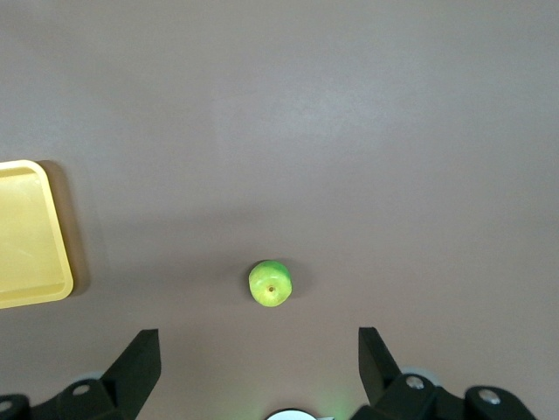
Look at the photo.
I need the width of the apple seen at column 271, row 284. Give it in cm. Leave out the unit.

7.3

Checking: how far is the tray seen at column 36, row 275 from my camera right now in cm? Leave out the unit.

65.1

